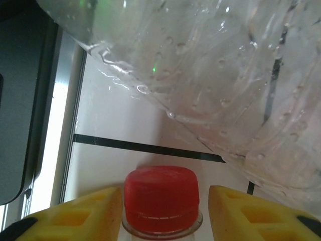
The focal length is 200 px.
**Before approaching the red-capped bottle seen at (161, 188), how far must I move horizontally and vertically to be lined up? Use millimetres. A rough figure will do.**
left: 1 mm and up: 17 mm

